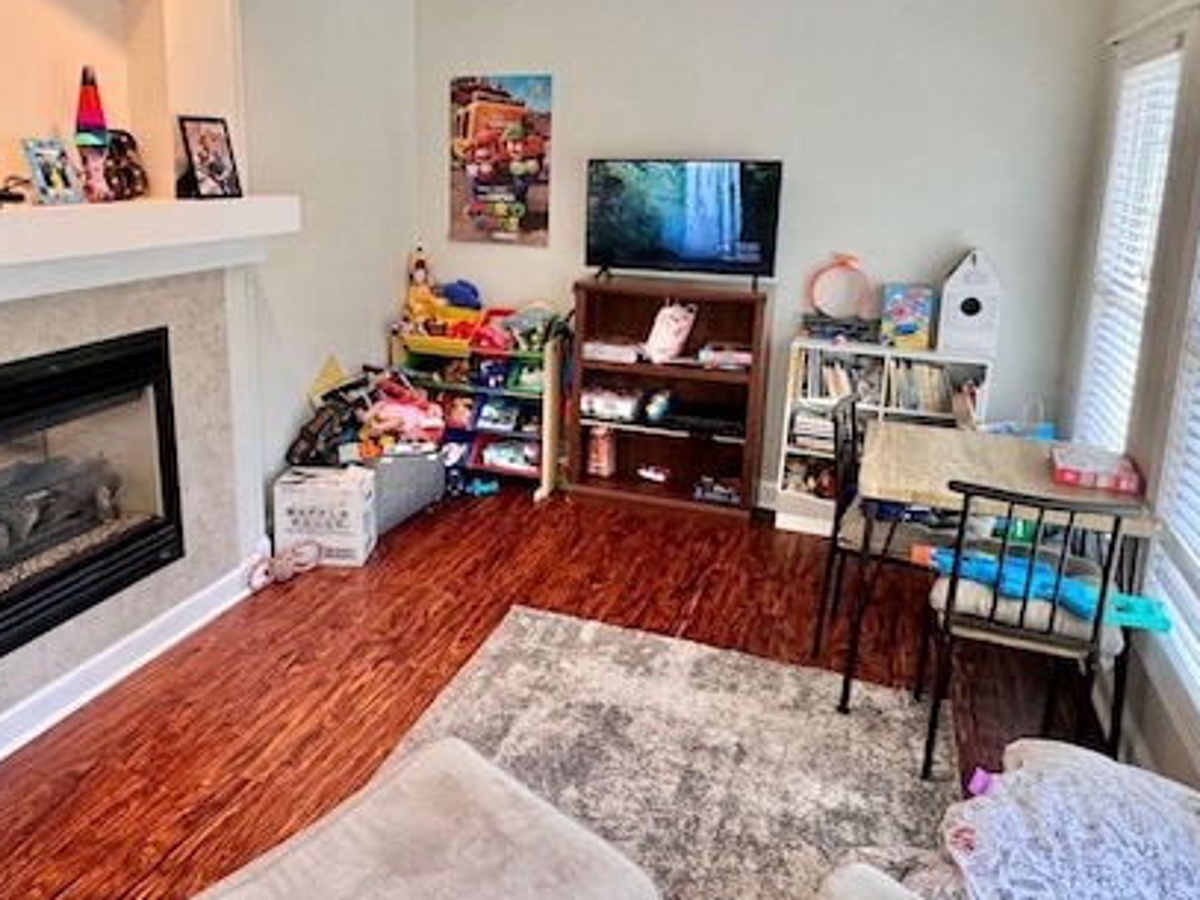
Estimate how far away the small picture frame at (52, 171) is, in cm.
240.6
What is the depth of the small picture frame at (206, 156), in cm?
284.2
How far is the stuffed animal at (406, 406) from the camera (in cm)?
405.5
